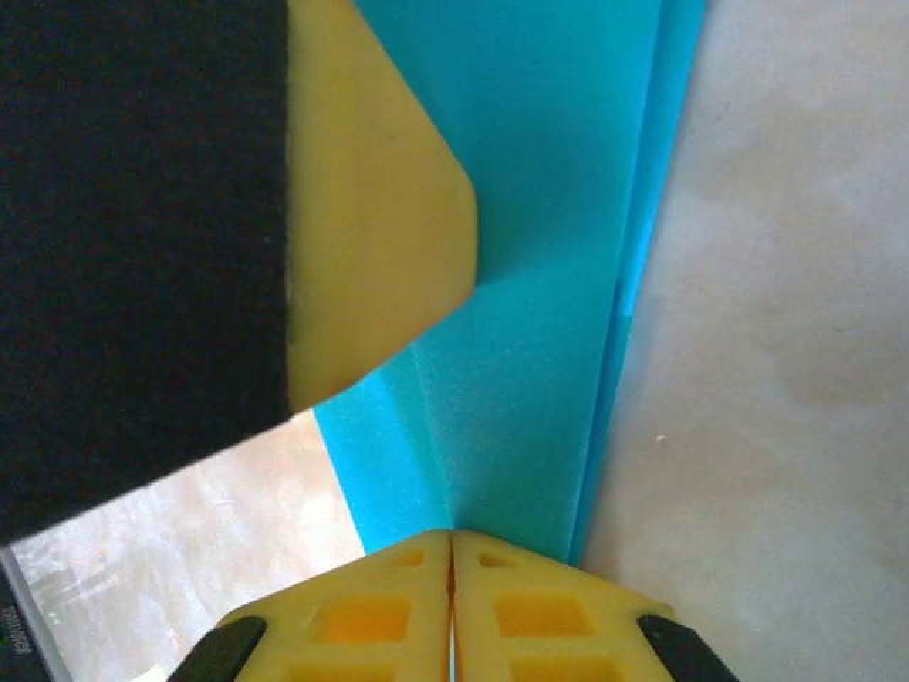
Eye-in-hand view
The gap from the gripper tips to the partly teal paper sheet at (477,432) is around 2.3 centimetres.
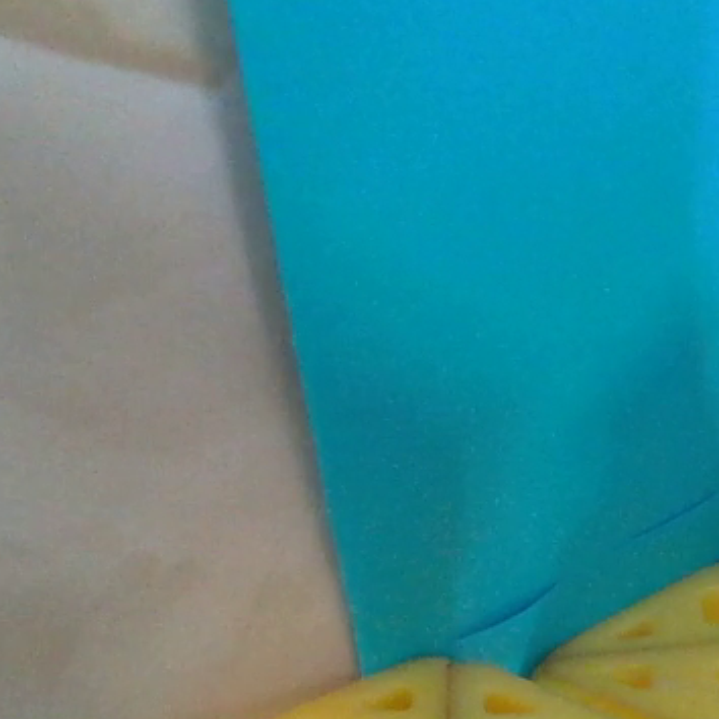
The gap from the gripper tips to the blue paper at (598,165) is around 6.2 centimetres.
